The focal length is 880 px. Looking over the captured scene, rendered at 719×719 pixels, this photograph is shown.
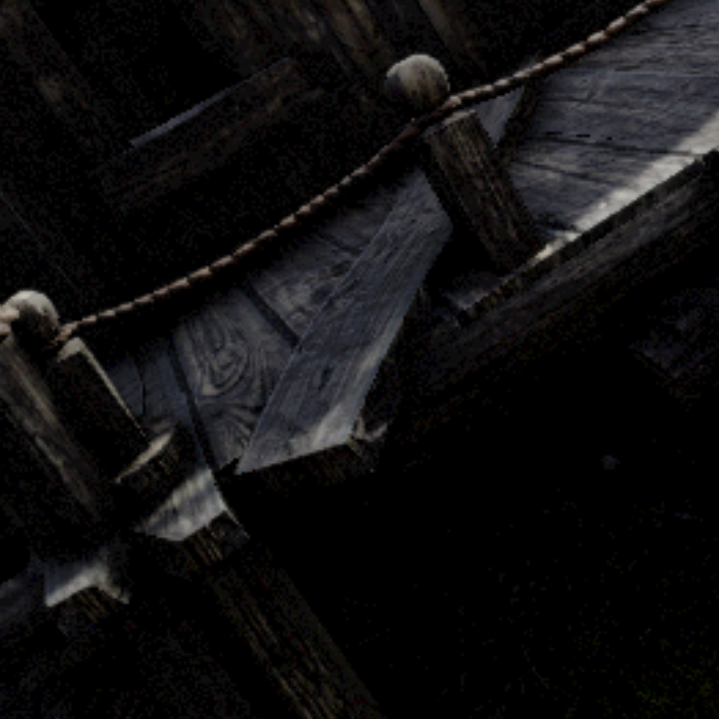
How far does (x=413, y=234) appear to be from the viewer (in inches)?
153

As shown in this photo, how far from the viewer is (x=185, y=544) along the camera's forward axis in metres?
2.70

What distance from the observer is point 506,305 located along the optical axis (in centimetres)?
323

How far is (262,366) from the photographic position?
3.69 metres

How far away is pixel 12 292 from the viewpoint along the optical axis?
16.0 feet

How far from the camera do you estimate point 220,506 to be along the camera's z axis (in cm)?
275

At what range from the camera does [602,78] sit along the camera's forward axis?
4613mm
